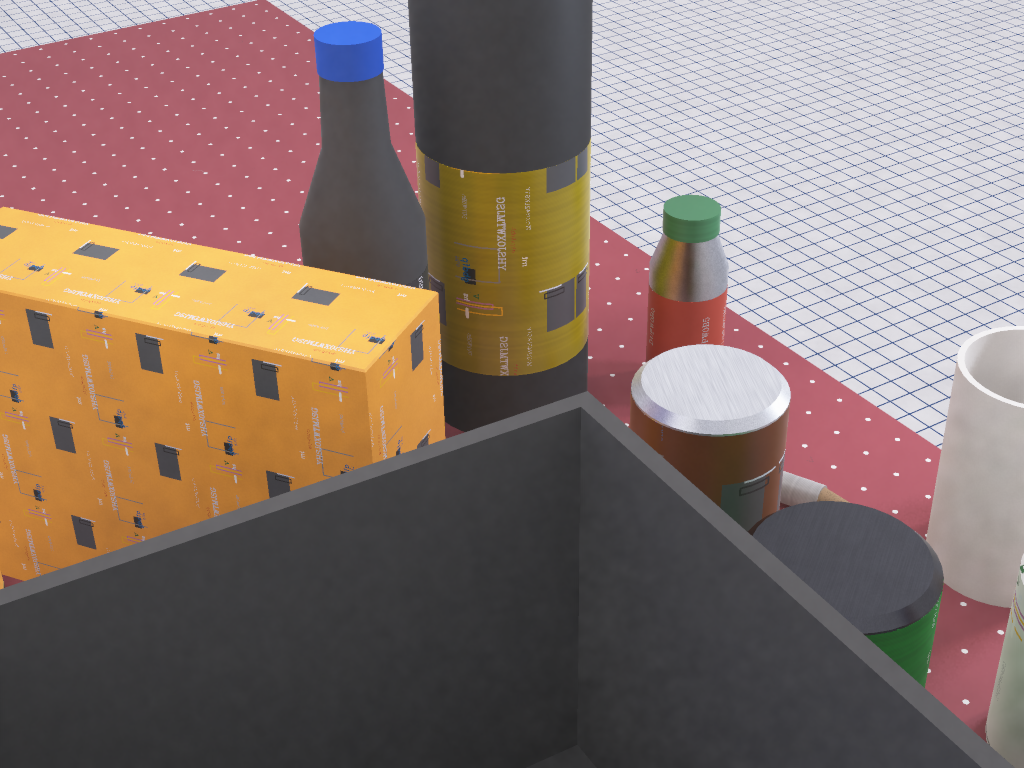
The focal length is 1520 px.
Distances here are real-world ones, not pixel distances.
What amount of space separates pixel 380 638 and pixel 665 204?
1.121 feet

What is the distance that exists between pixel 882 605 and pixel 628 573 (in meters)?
0.09

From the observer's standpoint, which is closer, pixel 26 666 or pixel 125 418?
pixel 26 666

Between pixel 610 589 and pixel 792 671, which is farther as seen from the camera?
pixel 610 589

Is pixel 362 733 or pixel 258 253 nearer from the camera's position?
pixel 362 733

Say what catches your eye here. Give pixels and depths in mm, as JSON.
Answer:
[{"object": "bottle", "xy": [687, 278], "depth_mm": 791}]

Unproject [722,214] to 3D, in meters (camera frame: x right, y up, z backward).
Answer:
(0.415, 0.334, -2.996)

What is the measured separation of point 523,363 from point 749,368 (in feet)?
0.57

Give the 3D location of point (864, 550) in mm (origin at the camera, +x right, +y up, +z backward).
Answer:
(129, -61, -556)

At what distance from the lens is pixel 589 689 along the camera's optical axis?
0.59 m

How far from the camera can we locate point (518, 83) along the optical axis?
70.1 cm

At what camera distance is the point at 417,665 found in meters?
0.55

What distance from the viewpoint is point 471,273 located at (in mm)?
759

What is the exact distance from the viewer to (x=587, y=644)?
1.917 ft

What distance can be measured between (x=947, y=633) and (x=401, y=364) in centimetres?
27.9

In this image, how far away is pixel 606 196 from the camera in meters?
3.07

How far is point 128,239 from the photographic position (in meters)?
0.66

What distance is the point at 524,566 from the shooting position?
0.56 metres
